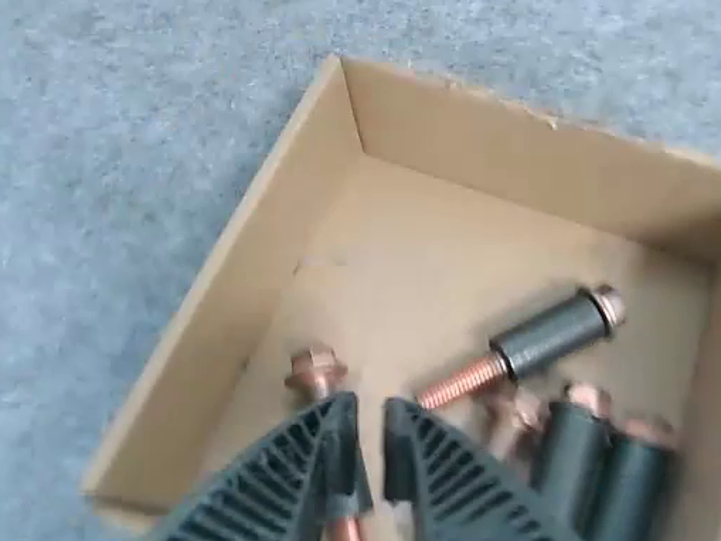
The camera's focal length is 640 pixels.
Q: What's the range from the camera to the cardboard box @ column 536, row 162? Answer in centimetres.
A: Approximately 21.2 centimetres.
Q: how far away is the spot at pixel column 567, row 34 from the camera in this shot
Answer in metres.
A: Approximately 0.271 metres.
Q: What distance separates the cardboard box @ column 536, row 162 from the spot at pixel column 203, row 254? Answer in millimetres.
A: Approximately 126 millimetres.
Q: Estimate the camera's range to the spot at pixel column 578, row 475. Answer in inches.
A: Approximately 7.0 inches.
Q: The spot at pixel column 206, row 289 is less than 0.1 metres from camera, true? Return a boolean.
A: False
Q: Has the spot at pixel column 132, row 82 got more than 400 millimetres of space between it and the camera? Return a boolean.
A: False
